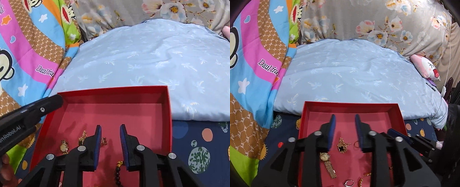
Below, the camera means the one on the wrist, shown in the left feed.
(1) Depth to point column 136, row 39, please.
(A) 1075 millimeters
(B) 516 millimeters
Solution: B
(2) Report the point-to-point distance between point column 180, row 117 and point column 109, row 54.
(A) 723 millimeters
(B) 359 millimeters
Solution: B
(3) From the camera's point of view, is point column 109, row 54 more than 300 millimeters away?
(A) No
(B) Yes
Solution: B
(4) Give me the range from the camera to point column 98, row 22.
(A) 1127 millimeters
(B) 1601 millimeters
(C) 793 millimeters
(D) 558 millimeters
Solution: C
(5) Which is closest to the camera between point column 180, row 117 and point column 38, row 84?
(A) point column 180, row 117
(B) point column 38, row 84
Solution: A
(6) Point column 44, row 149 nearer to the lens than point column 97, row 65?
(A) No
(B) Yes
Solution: B
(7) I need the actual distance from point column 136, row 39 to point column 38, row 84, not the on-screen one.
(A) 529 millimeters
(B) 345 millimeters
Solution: A
